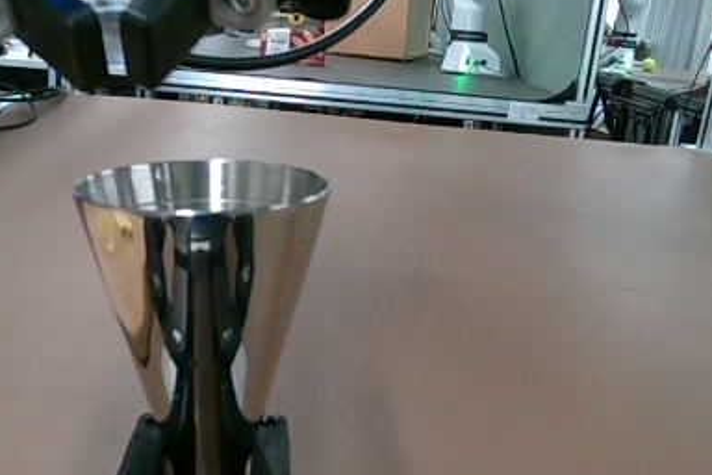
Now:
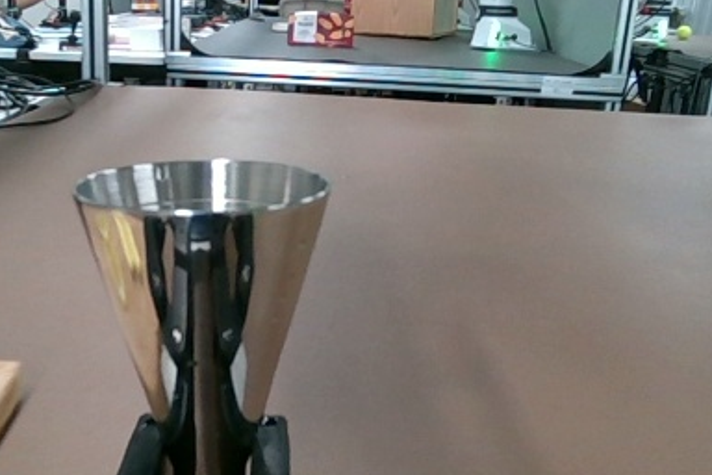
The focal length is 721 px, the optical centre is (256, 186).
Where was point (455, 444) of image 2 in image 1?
[389, 466]
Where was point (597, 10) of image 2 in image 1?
[564, 39]
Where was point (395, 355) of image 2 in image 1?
[338, 373]
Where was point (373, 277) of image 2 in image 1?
[323, 294]
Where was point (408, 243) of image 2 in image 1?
[361, 262]
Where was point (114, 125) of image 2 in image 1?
[78, 133]
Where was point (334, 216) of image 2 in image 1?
hidden
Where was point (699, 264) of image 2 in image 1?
[647, 290]
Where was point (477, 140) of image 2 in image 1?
[439, 161]
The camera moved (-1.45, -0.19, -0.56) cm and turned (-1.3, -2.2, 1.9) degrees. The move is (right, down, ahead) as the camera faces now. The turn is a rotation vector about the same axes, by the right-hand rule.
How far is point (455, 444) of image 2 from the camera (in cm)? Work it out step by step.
In image 1: (389, 466)
Lens distortion: small
With the camera's turn undone = (389, 466) rotated by (1.3, 2.2, -1.9) degrees = (426, 445)
Shift in x = 426 − 455 = -29 px
Pixels from centre = 426 − 256 = 170 px
Depth = (focal length × move right − pixels from centre × move ahead) / shift = (721 × (-1.45) − 170 × (-0.56)) / (-29) = (-1045.45 − (-95.2)) / (-29) = -950.25 / (-29) = 32.8 cm
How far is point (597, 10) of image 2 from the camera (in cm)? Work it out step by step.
In image 1: (564, 39)
Lens distortion: small
With the camera's turn undone = (564, 39) rotated by (1.3, 2.2, -1.9) degrees = (594, 8)
Shift in x = 594 − 597 = -3 px, too small to triangulate
Estimated depth ≈ 199.1 cm
